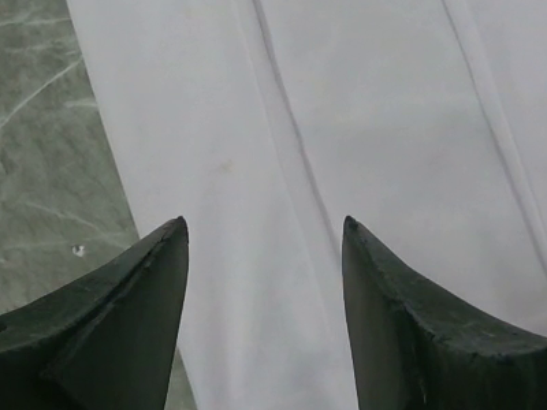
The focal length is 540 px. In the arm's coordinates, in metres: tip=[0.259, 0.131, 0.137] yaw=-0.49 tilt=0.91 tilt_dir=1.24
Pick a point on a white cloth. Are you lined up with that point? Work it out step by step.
White cloth: at (390, 33)
Where the gripper would land if it went straight down: (321, 207)
Gap right in the picture ≈ 0.034 m
Gap up in the picture ≈ 0.086 m
Picture right, in the arm's axes = (cos(yaw), sin(yaw)) = (cos(-0.49), sin(-0.49)) = (0.882, -0.471)
Picture up, in the arm's axes = (-sin(yaw), cos(yaw)) = (0.471, 0.882)
Move = gap right × picture right + gap up × picture up = 0.034 × (0.882, -0.471) + 0.086 × (0.471, 0.882) = (0.070, 0.060) m
New position = tip + move = (0.259, 0.131) + (0.070, 0.060) = (0.329, 0.191) m
Length of the move = √(0.070² + 0.060²) = 0.092 m
Lined up (within 0.02 m)? 0.092 ≥ 0.02, so no
